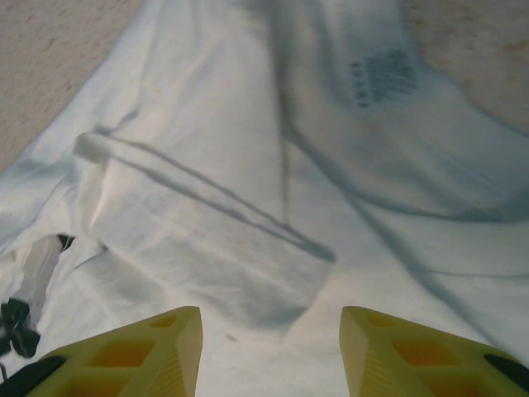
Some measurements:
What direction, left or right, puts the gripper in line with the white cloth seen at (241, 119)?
left

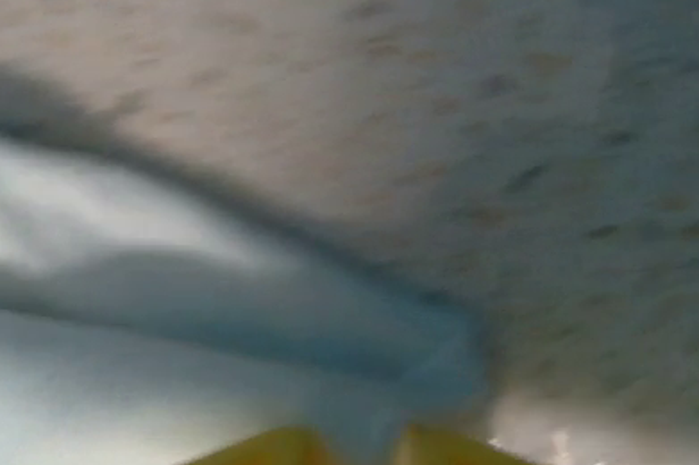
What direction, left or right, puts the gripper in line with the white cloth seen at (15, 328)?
left

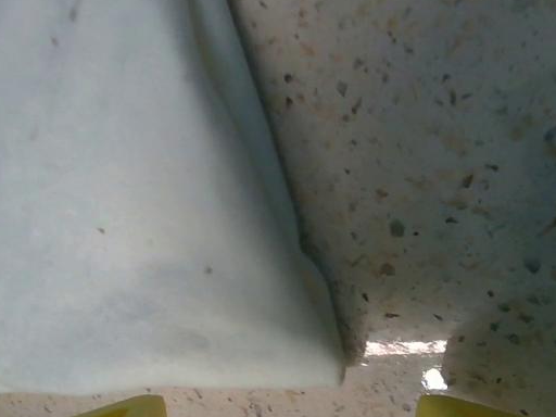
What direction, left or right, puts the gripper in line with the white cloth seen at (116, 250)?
left

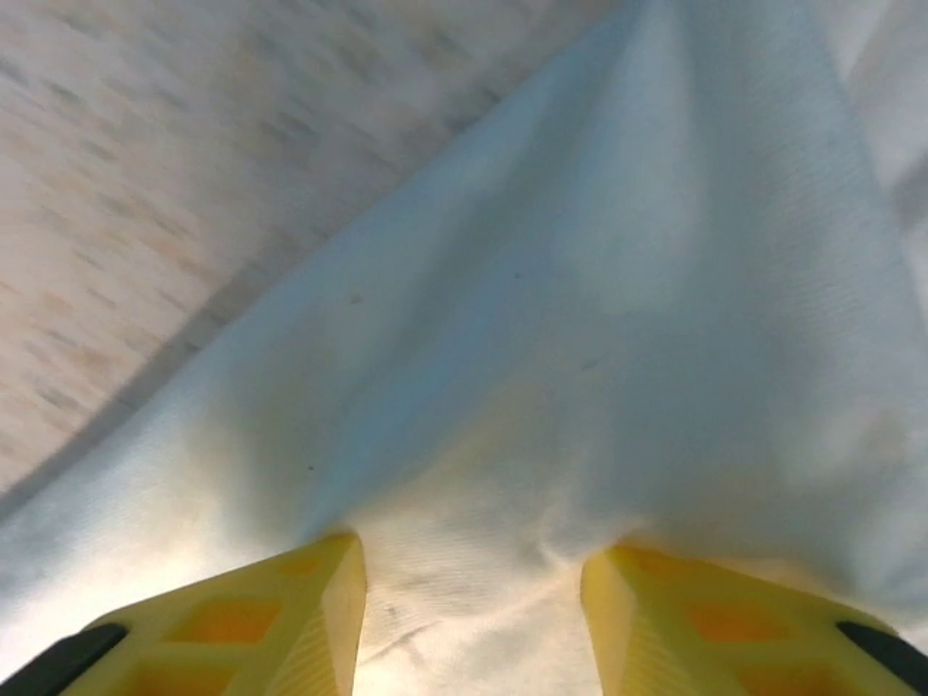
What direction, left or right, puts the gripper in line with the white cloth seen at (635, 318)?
right

